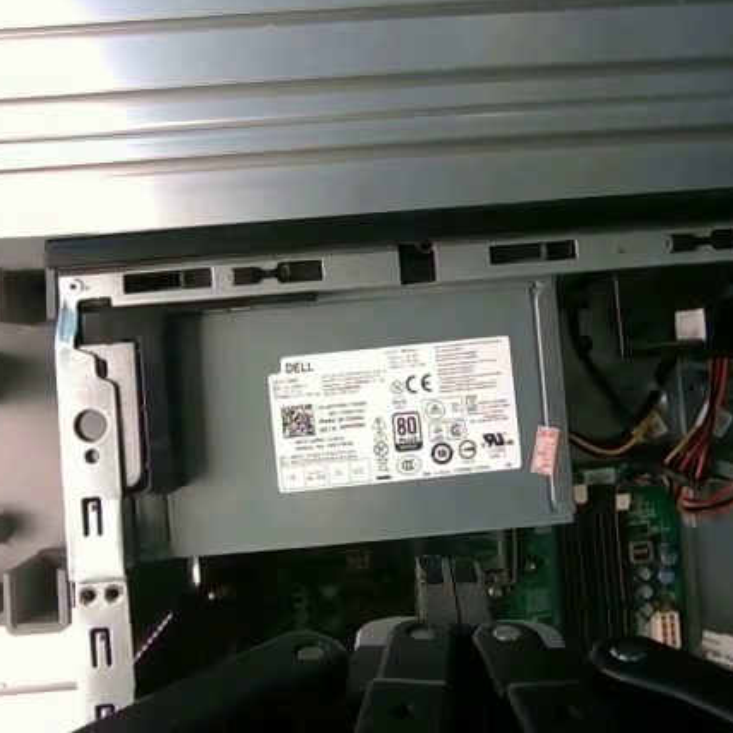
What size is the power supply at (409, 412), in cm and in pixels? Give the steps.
Physical span ≈ 12.1 cm
Edge pixels: (180, 433), (562, 399)
Apparent span = √((562 − 180)² + (433 − 399)²) = 384 px
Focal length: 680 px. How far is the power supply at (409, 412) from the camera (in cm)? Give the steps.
Depth = focal length × physical span / apparent span = 680 × 12.1 / 384 = 21.4 cm
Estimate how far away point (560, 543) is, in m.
0.351
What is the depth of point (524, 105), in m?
0.381
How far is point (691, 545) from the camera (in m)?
0.366
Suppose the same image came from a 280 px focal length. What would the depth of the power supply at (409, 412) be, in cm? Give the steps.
Depth = focal length × physical span / apparent span = 280 × 12.1 / 384 = 8.8 cm
